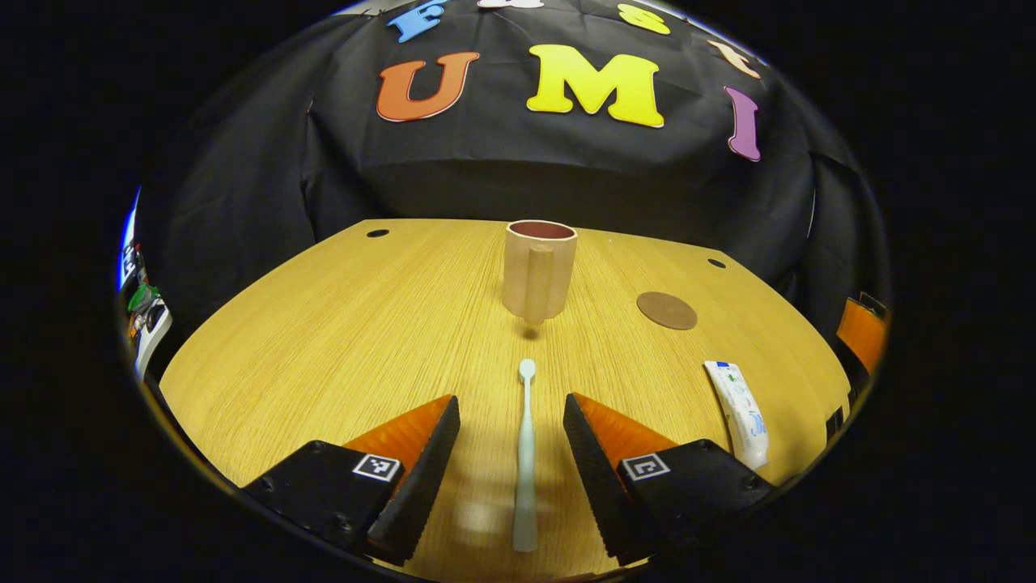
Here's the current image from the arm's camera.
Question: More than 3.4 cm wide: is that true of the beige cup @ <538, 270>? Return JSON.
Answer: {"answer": true}

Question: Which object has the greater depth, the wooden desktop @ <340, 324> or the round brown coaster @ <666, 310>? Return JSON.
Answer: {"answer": "round brown coaster"}

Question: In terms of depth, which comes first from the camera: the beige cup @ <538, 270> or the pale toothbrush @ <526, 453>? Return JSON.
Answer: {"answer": "pale toothbrush"}

